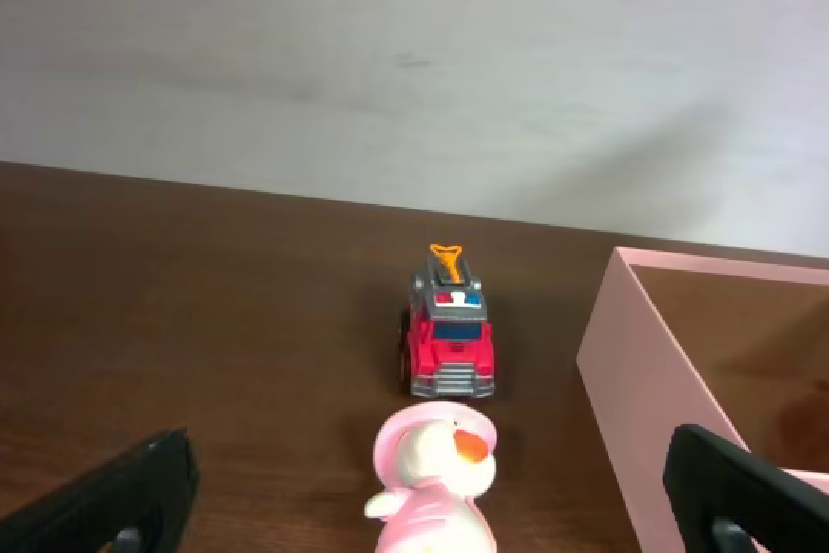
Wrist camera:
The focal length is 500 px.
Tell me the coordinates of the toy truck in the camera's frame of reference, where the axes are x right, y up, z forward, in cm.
(0.7, -3.1, 31.3)
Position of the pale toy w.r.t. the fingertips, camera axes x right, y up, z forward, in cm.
(0.3, -4.6, 15.6)
